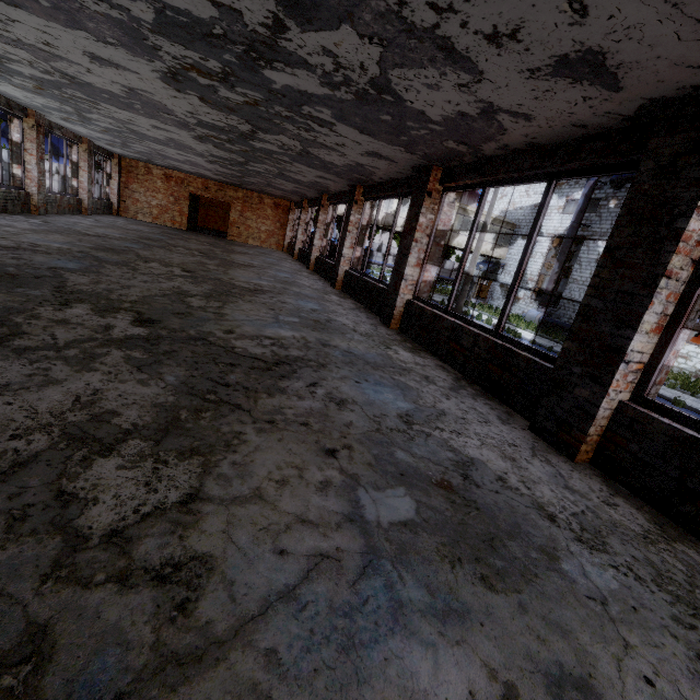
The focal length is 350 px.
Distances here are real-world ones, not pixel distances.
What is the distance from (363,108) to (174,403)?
4372mm

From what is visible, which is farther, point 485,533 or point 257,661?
point 485,533

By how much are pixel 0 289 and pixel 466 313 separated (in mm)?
22375

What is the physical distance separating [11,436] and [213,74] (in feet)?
16.4

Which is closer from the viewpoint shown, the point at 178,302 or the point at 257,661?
the point at 257,661

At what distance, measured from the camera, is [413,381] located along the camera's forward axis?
4.59 metres

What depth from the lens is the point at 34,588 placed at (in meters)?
1.33

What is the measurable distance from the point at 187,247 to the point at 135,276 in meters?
7.08

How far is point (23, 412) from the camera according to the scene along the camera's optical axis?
7.41 feet

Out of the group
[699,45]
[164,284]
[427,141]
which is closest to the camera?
[699,45]

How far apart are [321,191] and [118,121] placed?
6976 millimetres

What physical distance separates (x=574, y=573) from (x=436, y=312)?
15.3ft

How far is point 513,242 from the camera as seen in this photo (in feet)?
101

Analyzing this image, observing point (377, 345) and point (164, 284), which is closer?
point (377, 345)

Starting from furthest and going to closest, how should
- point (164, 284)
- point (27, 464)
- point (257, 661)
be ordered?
point (164, 284) > point (27, 464) > point (257, 661)

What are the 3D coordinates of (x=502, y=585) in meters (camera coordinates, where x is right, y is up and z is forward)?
(0.80, -1.23, 1.83)

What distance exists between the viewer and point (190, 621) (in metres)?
1.34

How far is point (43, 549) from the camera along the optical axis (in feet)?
4.84

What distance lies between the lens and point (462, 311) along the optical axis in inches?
938

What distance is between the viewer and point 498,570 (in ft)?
6.31

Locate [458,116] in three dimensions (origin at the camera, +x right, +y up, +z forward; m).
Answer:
(1.30, 2.79, 4.19)

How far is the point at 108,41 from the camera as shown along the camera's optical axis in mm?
4438

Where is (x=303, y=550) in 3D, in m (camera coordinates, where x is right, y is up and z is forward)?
(-0.23, -1.01, 1.76)
